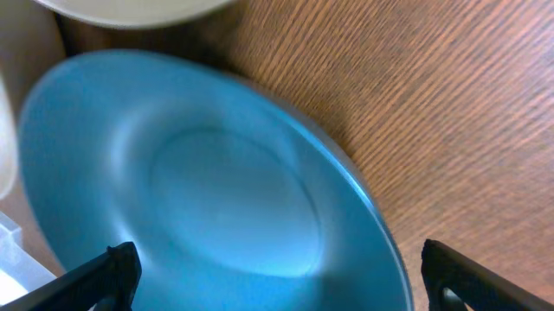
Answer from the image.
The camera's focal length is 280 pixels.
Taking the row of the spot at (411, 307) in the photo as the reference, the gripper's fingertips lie above it.
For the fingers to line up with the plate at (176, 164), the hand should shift 0.058 m to the left.
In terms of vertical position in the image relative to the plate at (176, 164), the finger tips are further down.
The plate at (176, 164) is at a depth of 0.165 m.
